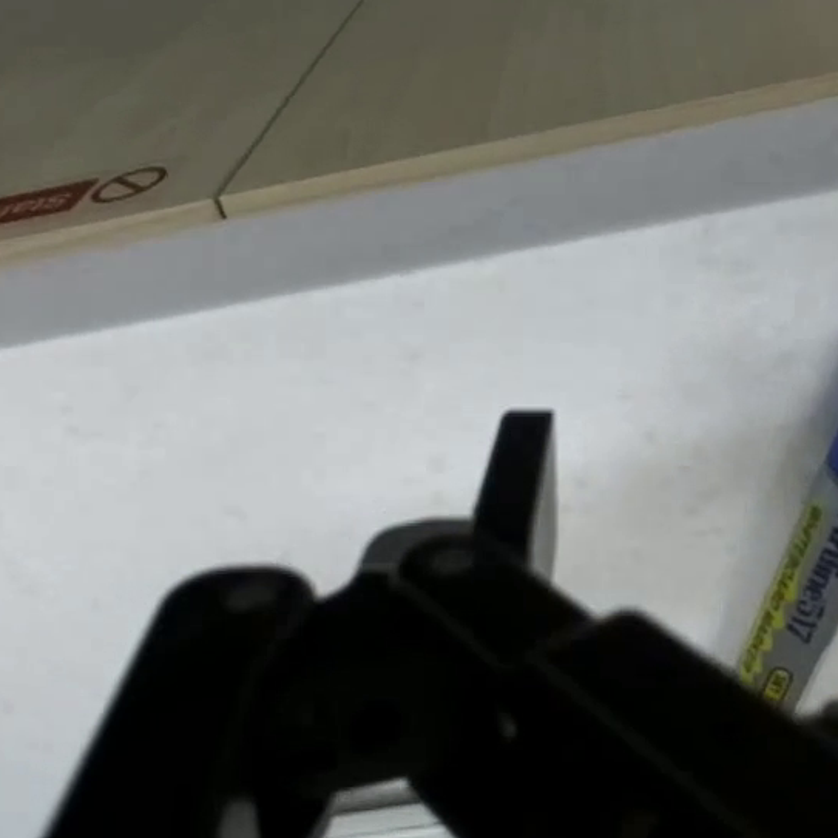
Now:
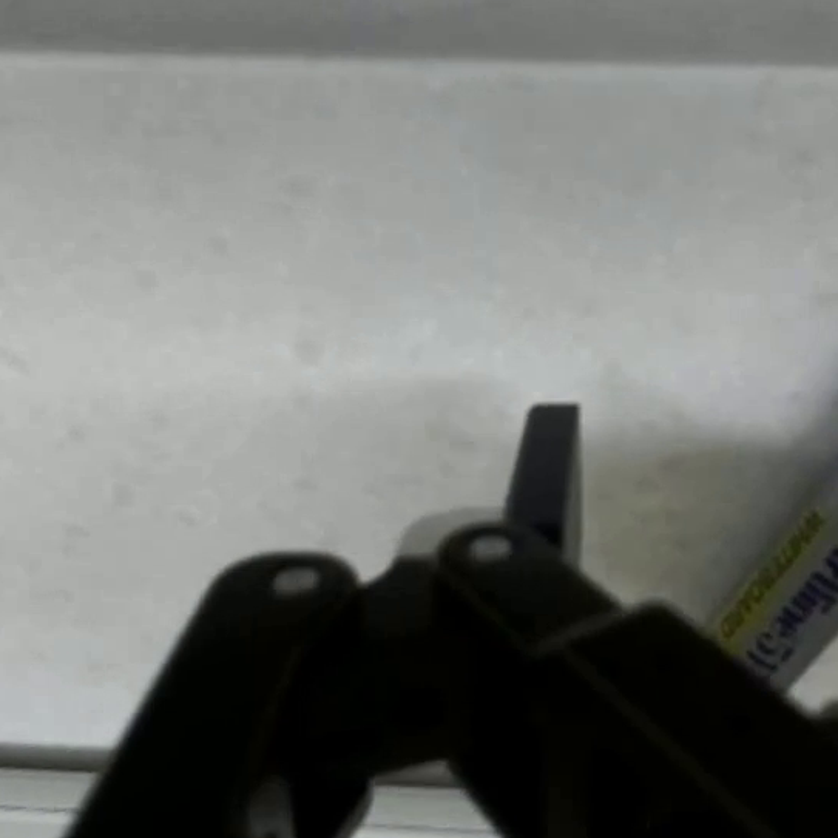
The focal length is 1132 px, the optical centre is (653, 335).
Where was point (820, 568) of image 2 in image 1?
[826, 545]
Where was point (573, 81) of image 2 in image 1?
[579, 250]
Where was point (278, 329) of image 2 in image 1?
[413, 454]
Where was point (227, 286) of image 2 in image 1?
[374, 432]
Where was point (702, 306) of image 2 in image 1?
[702, 378]
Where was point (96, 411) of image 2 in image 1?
[296, 538]
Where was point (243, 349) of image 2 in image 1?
[391, 473]
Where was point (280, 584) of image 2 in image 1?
on the gripper
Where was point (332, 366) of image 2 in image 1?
[455, 472]
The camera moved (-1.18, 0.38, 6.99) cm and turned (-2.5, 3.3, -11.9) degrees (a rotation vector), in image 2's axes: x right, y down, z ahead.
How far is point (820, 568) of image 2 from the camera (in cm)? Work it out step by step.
Match in image 1: (826, 545)
Lens distortion: small
Corrected for the turn = (826, 545) rotated by (2.5, -3.3, 11.9) degrees = (718, 517)
Shift in x = 718 − 820 = -102 px
Pixels from centre = 718 − 653 = 65 px
Depth = (focal length × move right − pixels from centre × move ahead) ÷ shift = (1132 × (-1.18) − 65 × 6.99) ÷ (-102) = (-1335.76 − 454.35) ÷ (-102) = -1790.11 ÷ (-102) = 17.6 cm
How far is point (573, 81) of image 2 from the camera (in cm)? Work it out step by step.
Match in image 1: (579, 250)
Lens distortion: small
Corrected for the turn = (579, 250) rotated by (2.5, -3.3, 11.9) degrees = (538, 180)
Shift in y = 180 − 81 = 99 px
Pixels from centre = 180 − 335 = -155 px
Depth = (focal length × move down − pixels from centre × move ahead) ÷ shift = (1132 × 0.38 − (-155) × 6.99) ÷ 99 = (430.16 − (-1083.45)) ÷ 99 = 1513.61 ÷ 99 = 15.3 cm
